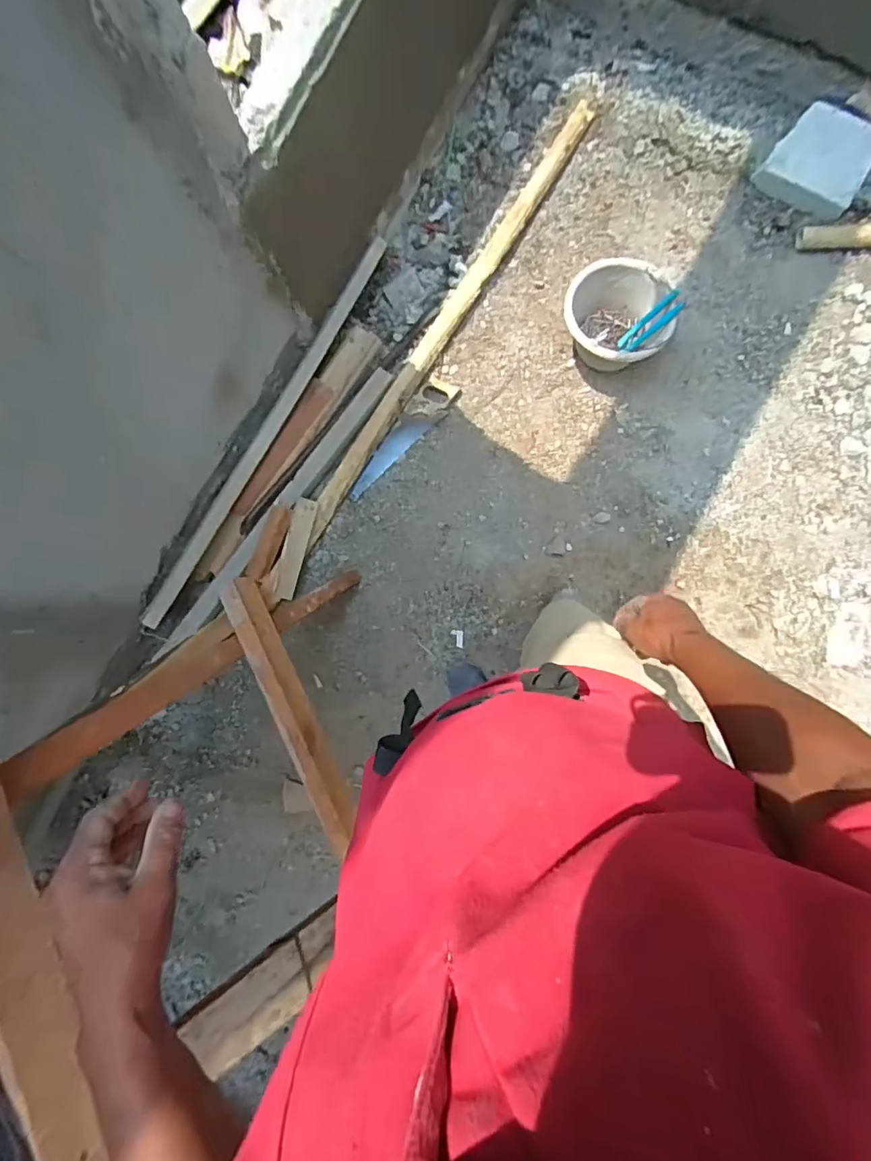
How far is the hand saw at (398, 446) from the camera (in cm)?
143.8
